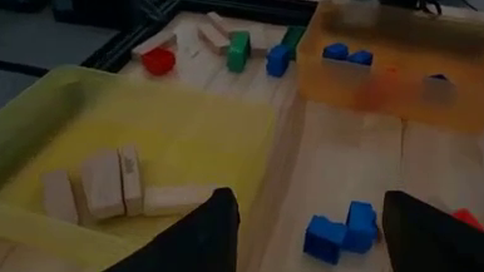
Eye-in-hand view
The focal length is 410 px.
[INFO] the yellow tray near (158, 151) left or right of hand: Left.
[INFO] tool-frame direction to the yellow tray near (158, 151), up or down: Down.
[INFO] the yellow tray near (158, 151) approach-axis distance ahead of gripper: 31.9 centimetres.
